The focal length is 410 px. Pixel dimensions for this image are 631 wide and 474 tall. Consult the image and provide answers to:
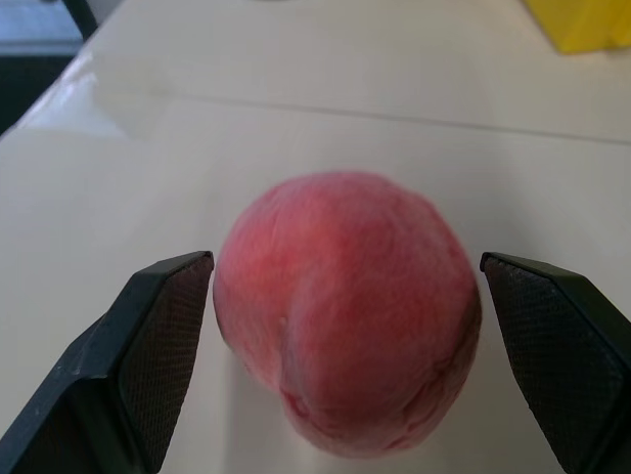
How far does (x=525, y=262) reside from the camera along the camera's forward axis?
0.283ft

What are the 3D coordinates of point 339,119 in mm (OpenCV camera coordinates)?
(12, -58, 201)

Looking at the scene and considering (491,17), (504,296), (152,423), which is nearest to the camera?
(152,423)

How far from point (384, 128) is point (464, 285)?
12.7 centimetres

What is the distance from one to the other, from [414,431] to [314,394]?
22 millimetres

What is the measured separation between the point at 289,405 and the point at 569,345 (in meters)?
0.052

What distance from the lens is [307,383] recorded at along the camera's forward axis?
0.074m

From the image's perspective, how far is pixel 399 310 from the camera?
0.239ft

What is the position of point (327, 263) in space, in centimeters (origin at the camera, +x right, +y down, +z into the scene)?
(0.2, 0.5, 7.6)

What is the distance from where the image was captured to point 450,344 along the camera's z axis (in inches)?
3.02

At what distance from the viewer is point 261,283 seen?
8.3 centimetres

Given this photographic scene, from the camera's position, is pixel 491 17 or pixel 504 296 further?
pixel 491 17

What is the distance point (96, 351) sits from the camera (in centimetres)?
6.1

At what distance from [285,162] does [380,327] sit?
129 millimetres

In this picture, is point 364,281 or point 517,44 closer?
point 364,281

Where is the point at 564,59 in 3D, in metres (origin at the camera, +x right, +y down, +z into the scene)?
(0.134, -0.096, 0.217)

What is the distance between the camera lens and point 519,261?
8.7cm

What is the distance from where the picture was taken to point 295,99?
0.213m

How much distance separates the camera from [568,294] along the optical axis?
71 mm

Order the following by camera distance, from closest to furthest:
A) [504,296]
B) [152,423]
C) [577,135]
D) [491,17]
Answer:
[152,423]
[504,296]
[577,135]
[491,17]

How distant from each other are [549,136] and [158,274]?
0.600ft

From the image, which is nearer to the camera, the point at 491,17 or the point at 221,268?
the point at 221,268

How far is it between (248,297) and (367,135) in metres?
0.130
